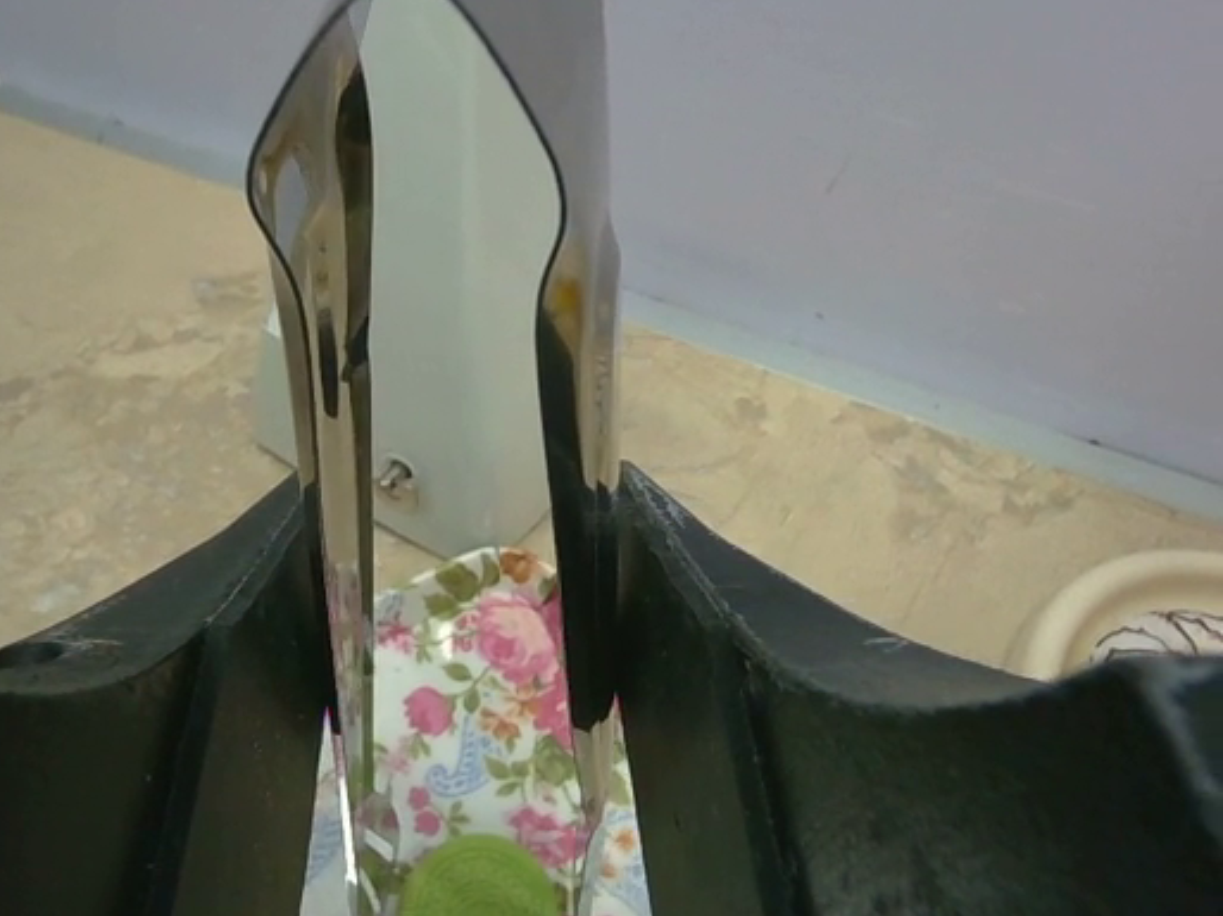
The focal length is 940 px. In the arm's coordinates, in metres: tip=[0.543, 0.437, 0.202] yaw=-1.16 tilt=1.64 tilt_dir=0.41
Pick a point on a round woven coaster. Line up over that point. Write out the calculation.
Round woven coaster: pixel (474, 879)
Spot straight below the gripper: (459, 830)
Error right in the picture ≈ 0.004 m
Error up in the picture ≈ -0.014 m
Picture right, in the arm's axes = (cos(yaw), sin(yaw)) = (cos(-1.16), sin(-1.16)) = (0.399, -0.917)
Picture up, in the arm's axes = (-sin(yaw), cos(yaw)) = (0.917, 0.399)
Move = error right · picture right + error up · picture up = 0.004 · (0.399, -0.917) + (-0.014) · (0.917, 0.399) = (-0.011, -0.009) m
New position = tip + move = (0.543, 0.437) + (-0.011, -0.009) = (0.532, 0.428) m
Length of the move = √((-0.011)² + (-0.009)²) = 0.014 m
Already lined up (within 0.02 m)? 0.014 < 0.02, so yes
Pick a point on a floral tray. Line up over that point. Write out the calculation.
Floral tray: pixel (474, 736)
Spot straight below the gripper: (459, 830)
Error right in the picture ≈ 0.004 m
Error up in the picture ≈ 0.028 m
Picture right, in the arm's axes = (cos(yaw), sin(yaw)) = (cos(-1.16), sin(-1.16)) = (0.399, -0.917)
Picture up, in the arm's axes = (-sin(yaw), cos(yaw)) = (0.917, 0.399)
Move = error right · picture right + error up · picture up = 0.004 · (0.399, -0.917) + 0.028 · (0.917, 0.399) = (0.027, 0.008) m
New position = tip + move = (0.543, 0.437) + (0.027, 0.008) = (0.570, 0.445) m
Length of the move = √(0.027² + 0.008²) = 0.028 m
Already lined up (within 0.02 m)? 0.028 ≥ 0.02, so no
